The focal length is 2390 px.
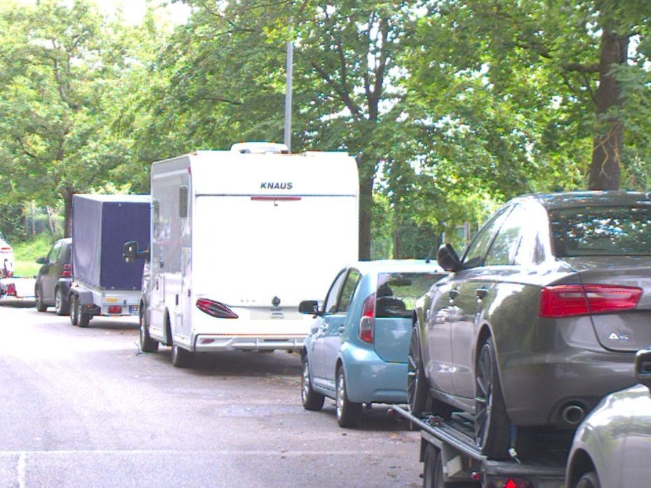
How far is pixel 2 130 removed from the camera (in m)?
67.3

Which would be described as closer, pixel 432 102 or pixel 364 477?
pixel 364 477

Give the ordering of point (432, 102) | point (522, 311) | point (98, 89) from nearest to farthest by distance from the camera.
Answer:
point (522, 311)
point (432, 102)
point (98, 89)

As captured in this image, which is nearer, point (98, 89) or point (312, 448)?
point (312, 448)

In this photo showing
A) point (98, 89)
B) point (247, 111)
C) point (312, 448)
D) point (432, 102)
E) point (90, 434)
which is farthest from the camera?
point (98, 89)

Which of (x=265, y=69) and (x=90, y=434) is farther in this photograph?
(x=265, y=69)

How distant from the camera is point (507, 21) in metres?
34.5

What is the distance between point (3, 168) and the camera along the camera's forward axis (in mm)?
65630

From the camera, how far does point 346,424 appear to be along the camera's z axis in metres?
22.2

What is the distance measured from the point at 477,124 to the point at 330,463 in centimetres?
2253

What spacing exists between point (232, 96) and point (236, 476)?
28.2 meters

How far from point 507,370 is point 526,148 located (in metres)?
29.9

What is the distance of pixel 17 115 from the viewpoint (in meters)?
66.2

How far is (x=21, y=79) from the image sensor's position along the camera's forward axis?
64.8 m

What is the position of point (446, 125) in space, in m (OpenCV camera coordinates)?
(2.09, -2.04, 41.55)

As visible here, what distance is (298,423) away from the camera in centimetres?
2214

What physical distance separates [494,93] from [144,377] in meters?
11.1

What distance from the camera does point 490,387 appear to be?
12.8 metres

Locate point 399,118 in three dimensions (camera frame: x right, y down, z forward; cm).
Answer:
(134, -226, 4339)

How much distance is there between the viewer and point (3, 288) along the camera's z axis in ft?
177

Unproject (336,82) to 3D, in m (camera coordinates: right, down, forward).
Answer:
(0.22, -3.11, 46.38)

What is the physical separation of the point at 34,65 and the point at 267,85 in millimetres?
22896

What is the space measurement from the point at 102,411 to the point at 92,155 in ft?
119
